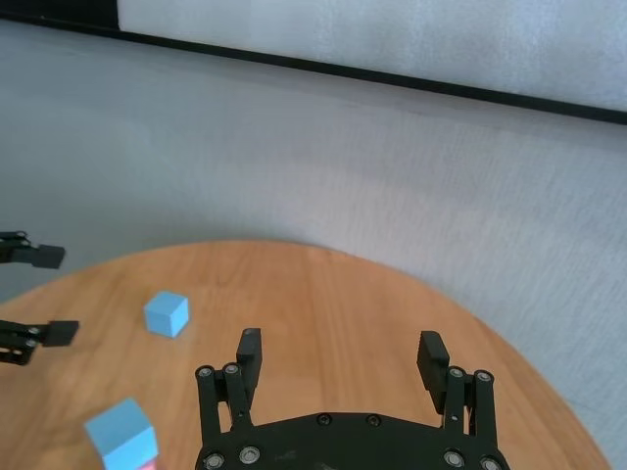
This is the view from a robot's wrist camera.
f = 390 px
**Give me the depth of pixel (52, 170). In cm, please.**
76.2 centimetres.

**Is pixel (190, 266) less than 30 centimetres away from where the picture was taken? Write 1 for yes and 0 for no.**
0

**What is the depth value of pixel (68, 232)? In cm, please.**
83.2 centimetres.

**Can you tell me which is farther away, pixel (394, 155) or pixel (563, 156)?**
Pixel (394, 155).

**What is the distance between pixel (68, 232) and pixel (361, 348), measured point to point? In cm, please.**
73.5 centimetres.

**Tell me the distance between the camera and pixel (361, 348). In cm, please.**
40.1 centimetres.

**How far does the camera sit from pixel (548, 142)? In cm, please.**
40.0 centimetres.

